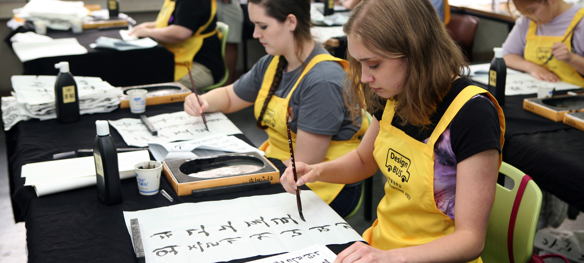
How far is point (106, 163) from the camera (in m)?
1.118
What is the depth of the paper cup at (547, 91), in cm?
194.9
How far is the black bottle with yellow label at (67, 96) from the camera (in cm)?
171.4
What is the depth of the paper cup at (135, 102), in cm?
186.3
